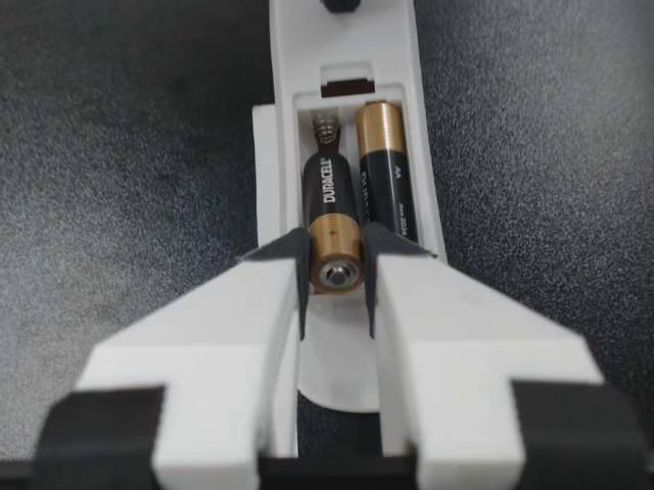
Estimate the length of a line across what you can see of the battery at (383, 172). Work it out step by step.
True span ≈ 1.4 cm
Edges: (360, 176), (407, 170)
Apparent span = sqrt((407 - 360)^2 + (176 - 170)^2) = 47 px
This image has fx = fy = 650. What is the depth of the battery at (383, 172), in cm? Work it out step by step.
Distance = focal length * true span / apparent span = 650 * 1.4 / 47 = 19.4 cm
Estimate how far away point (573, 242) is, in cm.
19.5
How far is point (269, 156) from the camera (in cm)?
21.1
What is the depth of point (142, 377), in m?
0.065
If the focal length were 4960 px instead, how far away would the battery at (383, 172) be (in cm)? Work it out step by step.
Distance = focal length * true span / apparent span = 4960 * 1.4 / 47 = 147.7 cm
